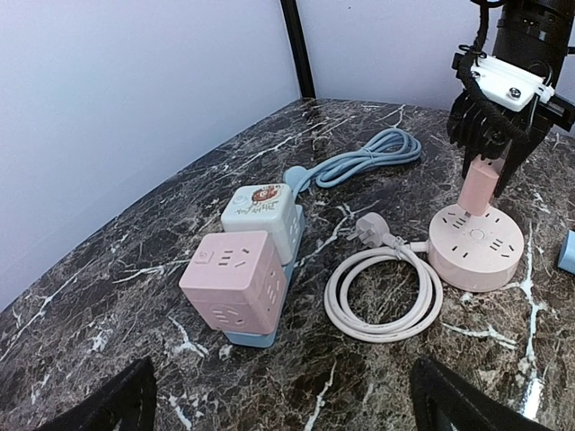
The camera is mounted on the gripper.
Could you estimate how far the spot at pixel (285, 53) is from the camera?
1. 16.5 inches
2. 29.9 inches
2
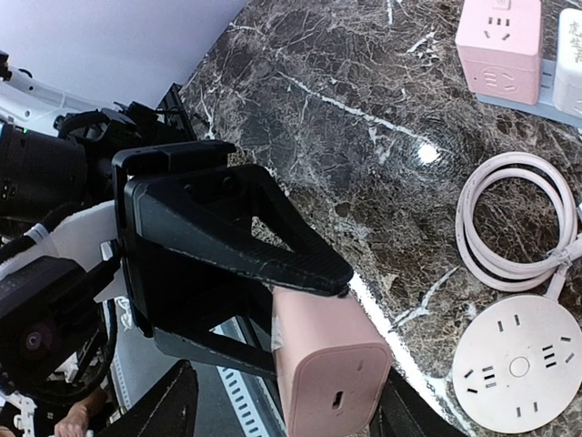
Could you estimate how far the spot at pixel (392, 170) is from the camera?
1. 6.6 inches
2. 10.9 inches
2
